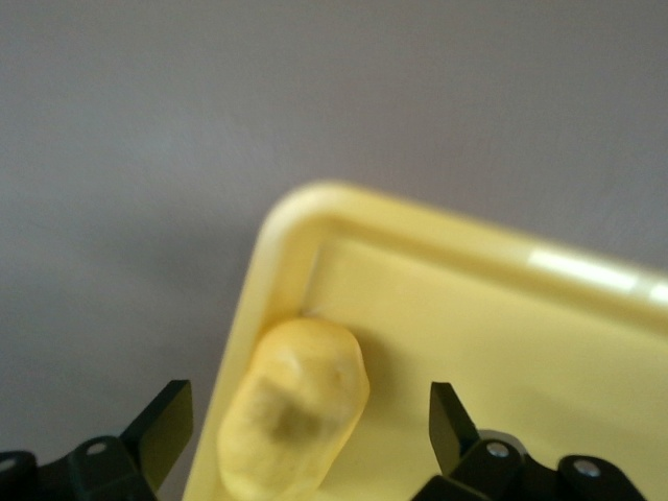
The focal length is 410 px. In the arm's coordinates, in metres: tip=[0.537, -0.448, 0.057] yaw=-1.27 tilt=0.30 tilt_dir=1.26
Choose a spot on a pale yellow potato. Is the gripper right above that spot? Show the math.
Pale yellow potato: pixel (297, 412)
Spot straight below the gripper: (332, 388)
Error right in the picture ≈ -0.016 m
Error up in the picture ≈ -0.010 m
Picture right, in the arm's axes = (cos(yaw), sin(yaw)) = (cos(-1.27), sin(-1.27)) = (0.296, -0.955)
Picture up, in the arm's axes = (-sin(yaw), cos(yaw)) = (0.955, 0.296)
Move = error right × picture right + error up × picture up = -0.016 × (0.296, -0.955) + (-0.010) × (0.955, 0.296) = (-0.014, 0.012) m
Goal = tip + move = (0.537, -0.448) + (-0.014, 0.012) = (0.523, -0.436) m
Length of the move = √((-0.014)² + 0.012²) = 0.018 m
Lined up (within 0.02 m)? 0.018 < 0.02, so yes
